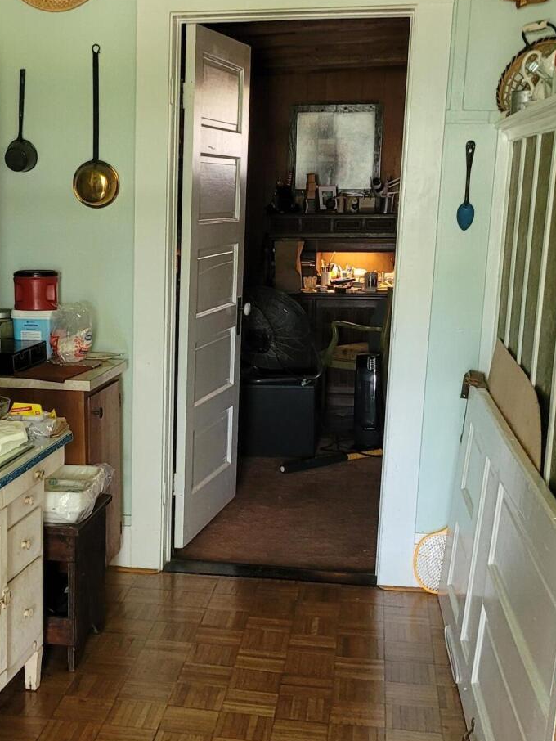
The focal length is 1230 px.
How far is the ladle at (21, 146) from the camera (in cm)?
440.5
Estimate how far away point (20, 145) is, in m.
4.37
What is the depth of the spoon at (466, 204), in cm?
418.3
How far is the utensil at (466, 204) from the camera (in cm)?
418.3
